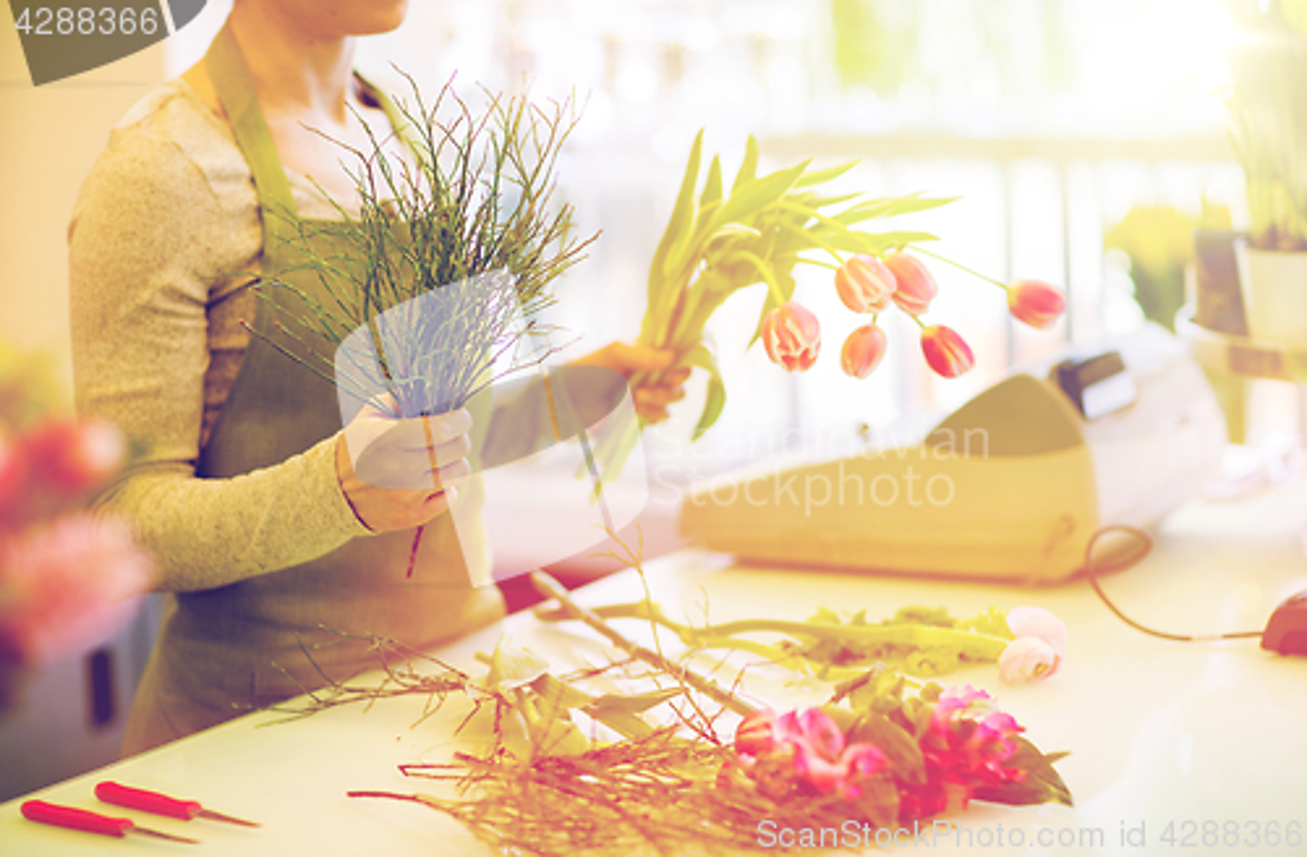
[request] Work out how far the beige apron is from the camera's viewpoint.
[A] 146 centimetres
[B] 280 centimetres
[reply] [A] 146 centimetres
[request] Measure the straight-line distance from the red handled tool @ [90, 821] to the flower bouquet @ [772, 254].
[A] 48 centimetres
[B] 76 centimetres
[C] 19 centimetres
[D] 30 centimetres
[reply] [B] 76 centimetres
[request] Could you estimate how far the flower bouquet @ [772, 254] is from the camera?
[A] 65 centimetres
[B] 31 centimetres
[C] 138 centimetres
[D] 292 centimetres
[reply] [C] 138 centimetres
